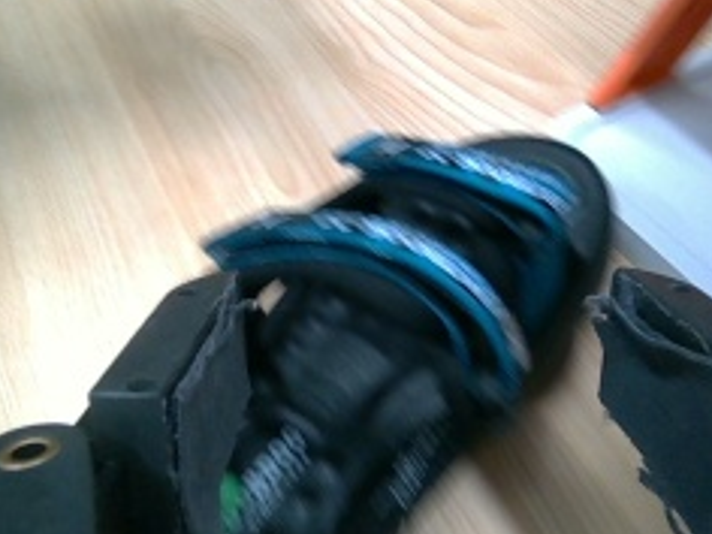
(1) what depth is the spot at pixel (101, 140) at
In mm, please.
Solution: 285 mm
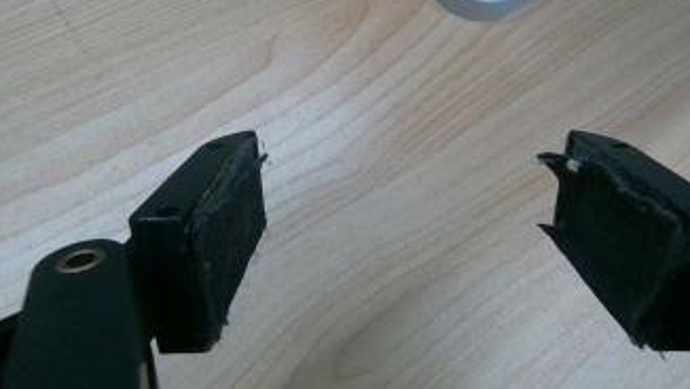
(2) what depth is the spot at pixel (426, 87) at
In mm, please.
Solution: 194 mm
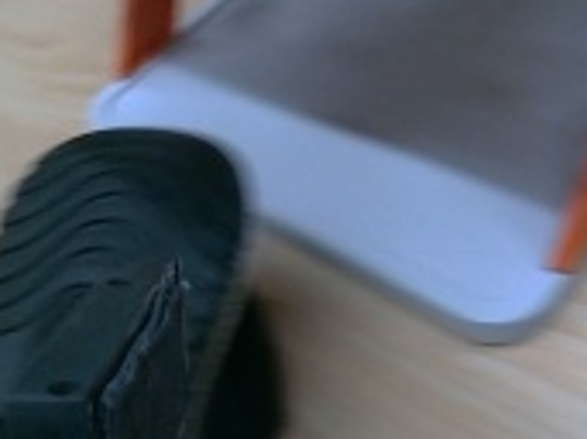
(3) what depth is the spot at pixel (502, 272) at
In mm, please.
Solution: 250 mm
